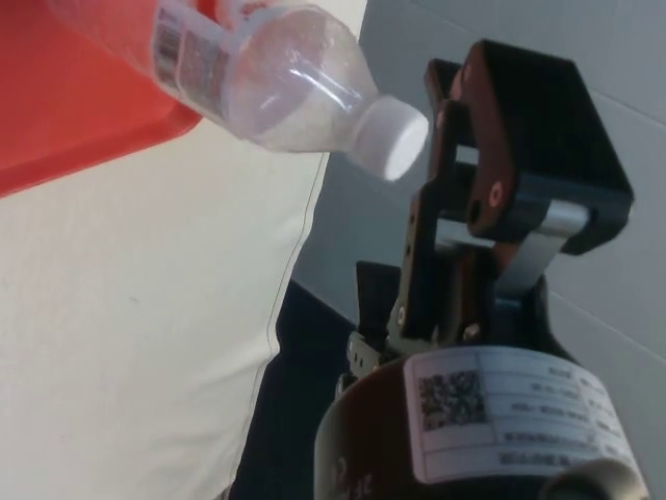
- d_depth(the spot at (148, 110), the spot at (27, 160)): 6.3 centimetres
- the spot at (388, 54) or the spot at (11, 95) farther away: the spot at (388, 54)
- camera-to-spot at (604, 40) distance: 103.8 centimetres
